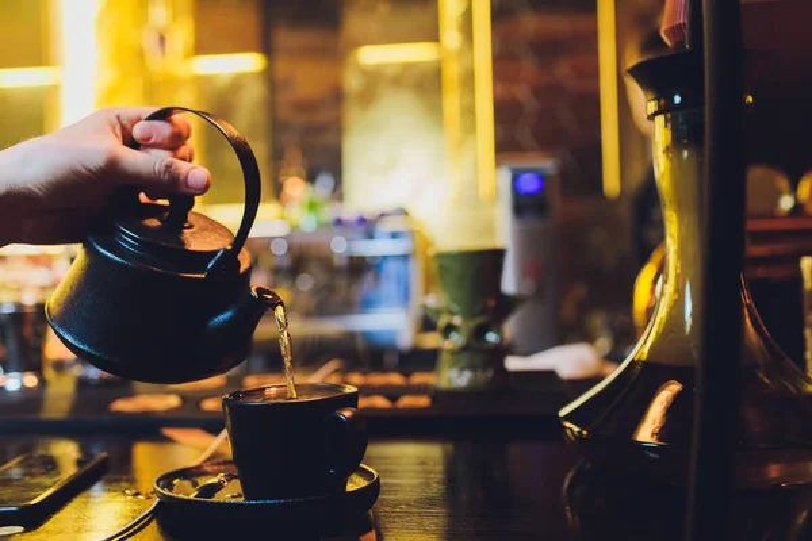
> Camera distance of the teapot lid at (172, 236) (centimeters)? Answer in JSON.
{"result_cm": 75.8}
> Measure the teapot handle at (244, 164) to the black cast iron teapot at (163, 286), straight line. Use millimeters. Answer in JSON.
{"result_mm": 92}
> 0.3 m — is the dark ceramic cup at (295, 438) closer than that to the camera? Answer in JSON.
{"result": false}
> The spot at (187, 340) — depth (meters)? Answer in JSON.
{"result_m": 0.745}
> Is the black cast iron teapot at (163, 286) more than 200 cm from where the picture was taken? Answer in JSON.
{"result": false}
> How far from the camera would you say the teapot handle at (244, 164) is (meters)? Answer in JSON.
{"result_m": 0.738}
